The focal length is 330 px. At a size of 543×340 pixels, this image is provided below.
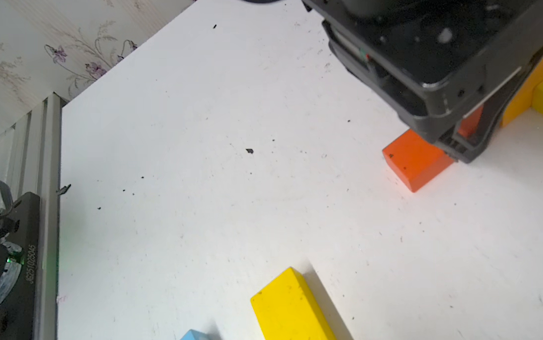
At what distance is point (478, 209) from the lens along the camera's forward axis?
158 millimetres

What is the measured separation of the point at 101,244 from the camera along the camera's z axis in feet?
1.04

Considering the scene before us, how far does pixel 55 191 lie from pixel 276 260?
0.31m

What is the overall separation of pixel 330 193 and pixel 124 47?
18.75 inches

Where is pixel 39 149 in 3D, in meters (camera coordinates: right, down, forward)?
(-0.278, -0.017, 0.493)

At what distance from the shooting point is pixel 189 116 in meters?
0.36

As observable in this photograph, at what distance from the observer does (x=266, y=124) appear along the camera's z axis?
0.958 ft

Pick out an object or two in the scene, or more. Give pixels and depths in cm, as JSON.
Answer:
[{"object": "loose yellow block", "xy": [300, 335], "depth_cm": 16.1}]

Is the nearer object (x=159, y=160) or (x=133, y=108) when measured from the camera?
(x=159, y=160)

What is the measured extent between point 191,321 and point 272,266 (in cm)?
6.3

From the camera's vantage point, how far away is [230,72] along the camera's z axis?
366mm

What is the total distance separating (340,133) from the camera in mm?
242

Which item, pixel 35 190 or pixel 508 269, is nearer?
pixel 508 269

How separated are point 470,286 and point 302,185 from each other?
0.413 feet

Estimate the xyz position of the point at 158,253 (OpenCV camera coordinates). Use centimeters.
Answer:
(-8.3, 6.1, 27.4)

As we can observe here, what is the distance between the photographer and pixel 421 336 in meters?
0.14

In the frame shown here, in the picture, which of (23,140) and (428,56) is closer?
(428,56)

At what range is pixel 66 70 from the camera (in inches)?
22.71
